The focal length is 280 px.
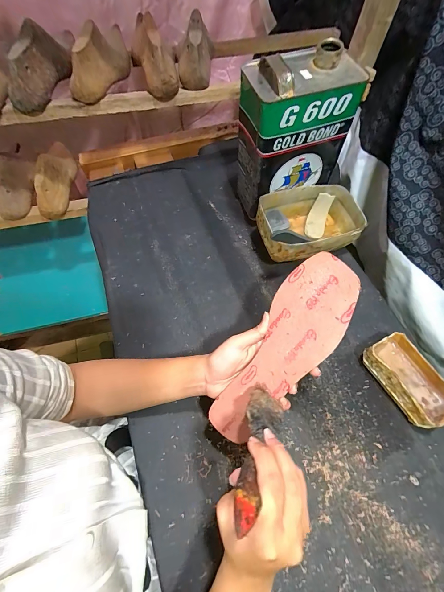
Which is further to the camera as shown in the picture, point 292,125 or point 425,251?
point 425,251

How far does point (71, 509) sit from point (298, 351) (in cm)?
25.2

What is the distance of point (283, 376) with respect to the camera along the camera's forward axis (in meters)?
0.329

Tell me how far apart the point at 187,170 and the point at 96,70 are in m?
0.246

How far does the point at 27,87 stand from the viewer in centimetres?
42.8

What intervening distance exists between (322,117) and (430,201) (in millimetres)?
297

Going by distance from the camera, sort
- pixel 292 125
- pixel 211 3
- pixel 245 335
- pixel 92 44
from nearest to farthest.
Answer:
pixel 245 335, pixel 292 125, pixel 92 44, pixel 211 3

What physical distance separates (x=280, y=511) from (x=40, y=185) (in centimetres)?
64.6

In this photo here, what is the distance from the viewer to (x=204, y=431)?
39.9 centimetres

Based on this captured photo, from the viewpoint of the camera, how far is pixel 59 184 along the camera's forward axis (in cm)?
60.1

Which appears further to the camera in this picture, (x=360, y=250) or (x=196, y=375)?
(x=360, y=250)

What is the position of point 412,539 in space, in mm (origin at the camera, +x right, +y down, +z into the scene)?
(247, 316, 370)

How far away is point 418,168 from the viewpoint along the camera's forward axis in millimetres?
553

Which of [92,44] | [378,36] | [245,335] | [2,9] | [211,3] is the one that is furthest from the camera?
[211,3]

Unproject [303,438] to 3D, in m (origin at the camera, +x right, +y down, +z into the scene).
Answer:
(0.115, 0.201, 0.400)

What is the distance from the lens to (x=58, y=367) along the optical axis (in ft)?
1.165

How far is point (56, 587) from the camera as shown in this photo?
0.613ft

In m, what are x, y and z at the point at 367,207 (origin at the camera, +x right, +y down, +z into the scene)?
(0.386, -0.234, 0.752)

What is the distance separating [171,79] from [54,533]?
1.949 feet

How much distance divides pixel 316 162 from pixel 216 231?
0.225 m

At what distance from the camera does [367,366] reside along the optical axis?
0.437 meters

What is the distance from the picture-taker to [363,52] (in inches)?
22.12

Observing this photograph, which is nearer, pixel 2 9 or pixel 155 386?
pixel 155 386
